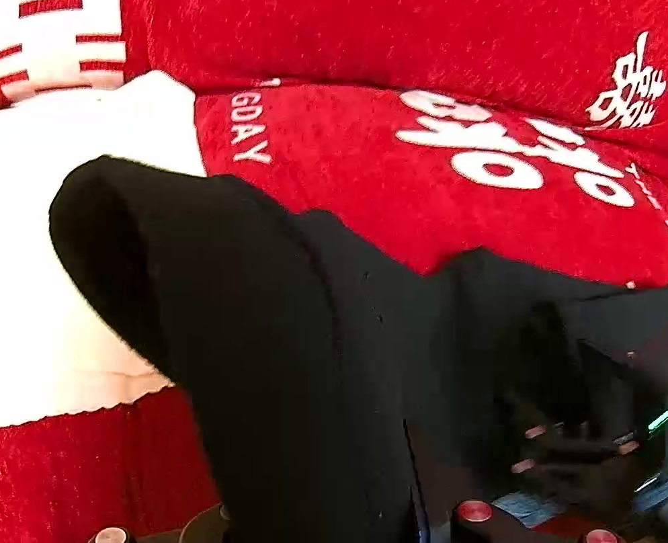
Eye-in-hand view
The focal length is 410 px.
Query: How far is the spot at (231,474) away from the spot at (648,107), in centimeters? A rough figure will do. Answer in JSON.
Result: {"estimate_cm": 79}
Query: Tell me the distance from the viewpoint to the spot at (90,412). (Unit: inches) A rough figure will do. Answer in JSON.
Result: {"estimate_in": 9}
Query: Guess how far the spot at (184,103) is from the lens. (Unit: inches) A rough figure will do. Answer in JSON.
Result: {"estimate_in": 16}
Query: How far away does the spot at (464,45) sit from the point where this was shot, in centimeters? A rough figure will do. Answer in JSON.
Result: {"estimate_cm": 43}
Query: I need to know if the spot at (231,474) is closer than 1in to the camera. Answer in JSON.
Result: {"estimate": false}
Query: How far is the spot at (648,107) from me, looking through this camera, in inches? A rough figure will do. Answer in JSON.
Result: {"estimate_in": 21}
